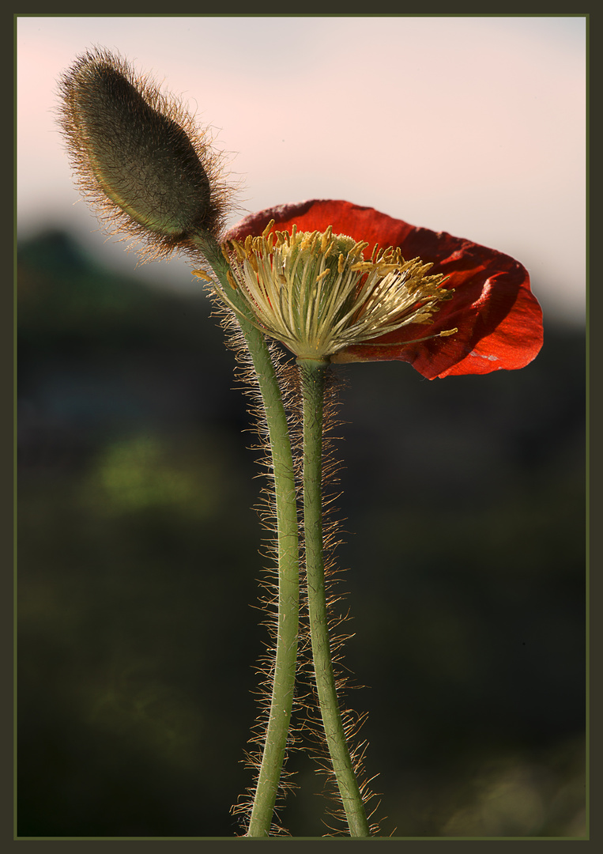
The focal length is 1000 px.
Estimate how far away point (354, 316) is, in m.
0.104
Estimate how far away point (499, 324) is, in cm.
10.7
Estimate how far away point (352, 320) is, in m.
0.104
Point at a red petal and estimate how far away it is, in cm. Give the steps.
Location: (469, 309)
Endpoints: (267, 209), (539, 350)
Size in the image = sqrt((539 - 267)**2 + (350 - 209)**2) = 306 px
Real size ~ 3.3 cm
Distance = focal length * real size / size in the image = 1000 * 3.3 / 306 = 10.8 cm
